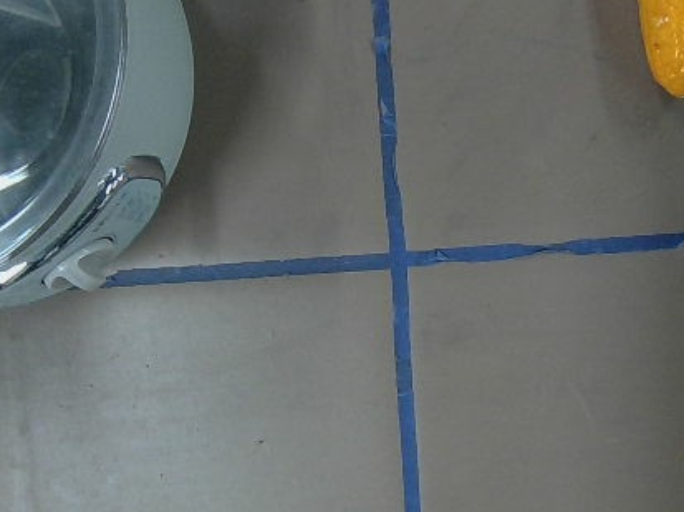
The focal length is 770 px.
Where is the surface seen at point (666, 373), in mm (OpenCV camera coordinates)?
(203, 73, 471)

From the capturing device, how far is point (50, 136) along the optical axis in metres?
0.422

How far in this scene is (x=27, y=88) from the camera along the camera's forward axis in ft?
1.378

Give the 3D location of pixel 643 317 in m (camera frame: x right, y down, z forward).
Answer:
(0.187, 0.038, 0.470)

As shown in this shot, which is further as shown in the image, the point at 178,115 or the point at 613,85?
the point at 613,85

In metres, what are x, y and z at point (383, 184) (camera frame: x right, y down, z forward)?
(0.025, -0.043, 0.473)

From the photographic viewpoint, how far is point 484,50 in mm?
465

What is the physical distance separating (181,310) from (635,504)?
312mm

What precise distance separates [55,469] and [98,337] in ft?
0.298

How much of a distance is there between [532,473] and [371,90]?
0.849 feet

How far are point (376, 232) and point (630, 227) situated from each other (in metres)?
0.156

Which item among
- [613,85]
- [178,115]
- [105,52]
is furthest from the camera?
[613,85]

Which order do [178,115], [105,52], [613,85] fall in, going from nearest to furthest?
[105,52] < [178,115] < [613,85]

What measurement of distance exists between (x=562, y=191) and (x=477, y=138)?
6.1 cm

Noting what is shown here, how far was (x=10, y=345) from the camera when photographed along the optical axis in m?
0.490

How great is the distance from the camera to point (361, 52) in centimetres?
46.9

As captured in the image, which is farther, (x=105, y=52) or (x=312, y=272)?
(x=312, y=272)

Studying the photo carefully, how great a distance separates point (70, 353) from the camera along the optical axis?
19.25 inches

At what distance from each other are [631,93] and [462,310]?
166mm

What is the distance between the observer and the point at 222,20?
0.472 m

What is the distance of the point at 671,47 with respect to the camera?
1.405 ft

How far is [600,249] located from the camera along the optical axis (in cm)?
46.9
